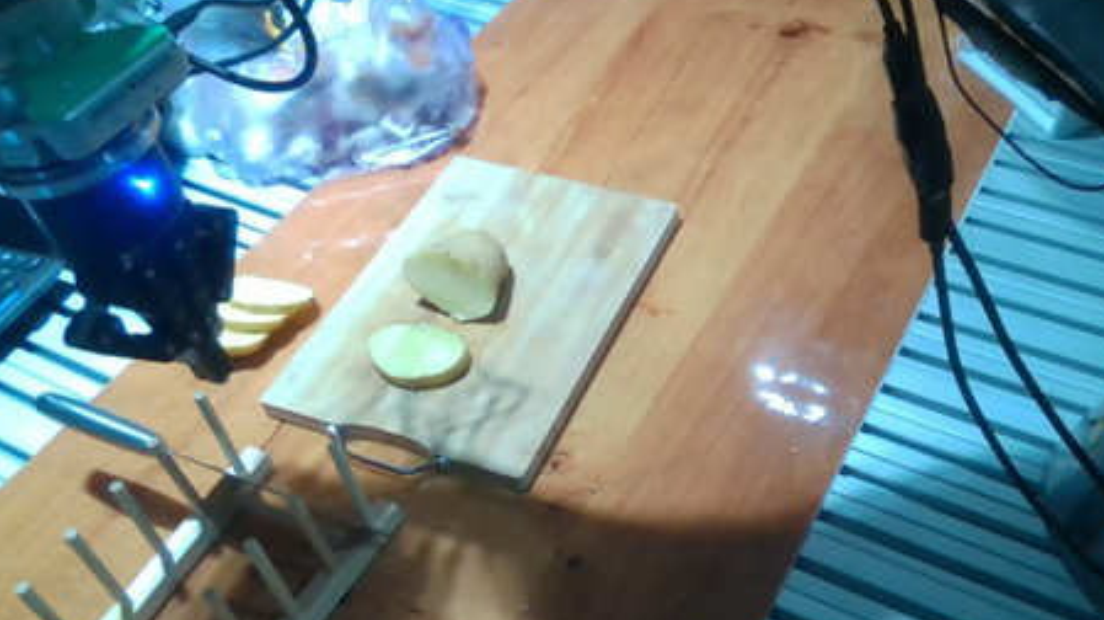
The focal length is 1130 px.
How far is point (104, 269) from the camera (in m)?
0.623
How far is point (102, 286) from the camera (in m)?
0.625
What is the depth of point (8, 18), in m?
0.514
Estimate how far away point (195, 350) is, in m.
0.696
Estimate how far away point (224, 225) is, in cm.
69.6
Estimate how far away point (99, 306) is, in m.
0.632
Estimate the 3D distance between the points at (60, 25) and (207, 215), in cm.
17.2
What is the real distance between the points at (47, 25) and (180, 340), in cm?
21.4
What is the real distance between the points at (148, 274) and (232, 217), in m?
0.073
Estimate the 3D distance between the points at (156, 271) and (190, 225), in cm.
4.0
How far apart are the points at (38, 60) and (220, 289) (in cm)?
18.9
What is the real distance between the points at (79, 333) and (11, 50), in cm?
16.7
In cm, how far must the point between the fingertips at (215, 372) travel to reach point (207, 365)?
2.2
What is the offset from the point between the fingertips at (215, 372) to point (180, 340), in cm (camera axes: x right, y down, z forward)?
-0.1, -2.1, -4.6
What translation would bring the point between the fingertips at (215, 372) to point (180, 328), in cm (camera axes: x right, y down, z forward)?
0.0, -2.8, -4.8
